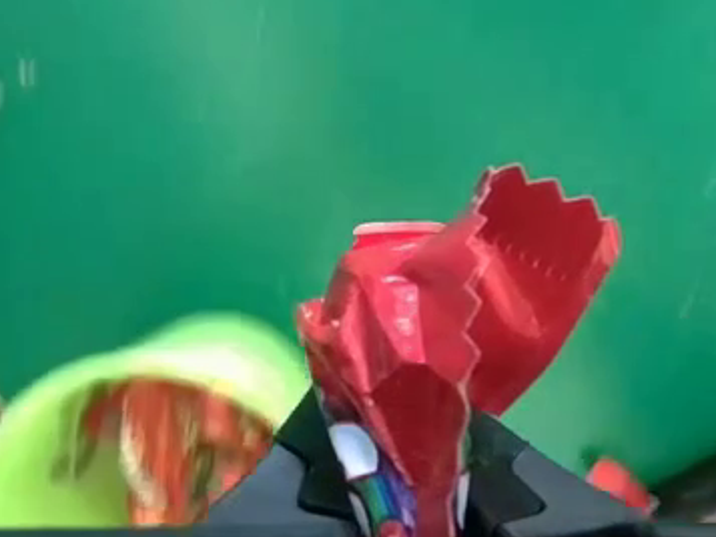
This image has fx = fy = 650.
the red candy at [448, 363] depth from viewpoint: 7 centimetres
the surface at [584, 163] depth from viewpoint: 32 centimetres
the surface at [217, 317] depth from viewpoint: 34 centimetres
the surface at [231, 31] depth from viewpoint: 31 centimetres
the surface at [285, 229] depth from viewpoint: 33 centimetres
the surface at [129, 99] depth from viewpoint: 32 centimetres
